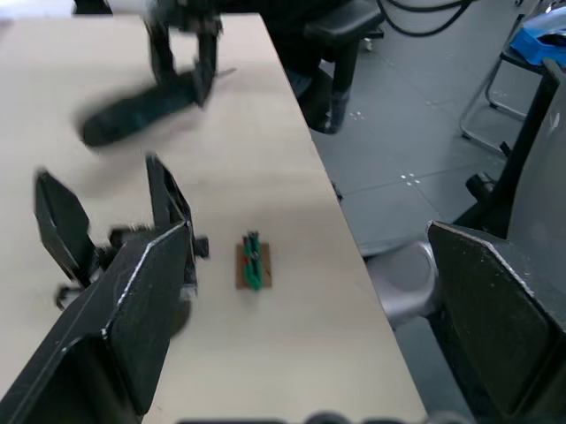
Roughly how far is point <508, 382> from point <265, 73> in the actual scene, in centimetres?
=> 46.7
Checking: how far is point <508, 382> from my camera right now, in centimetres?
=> 6.8
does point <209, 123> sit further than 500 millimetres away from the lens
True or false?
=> False.
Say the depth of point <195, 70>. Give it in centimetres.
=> 33.5
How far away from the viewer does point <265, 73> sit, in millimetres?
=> 474
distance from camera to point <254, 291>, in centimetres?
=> 26.5
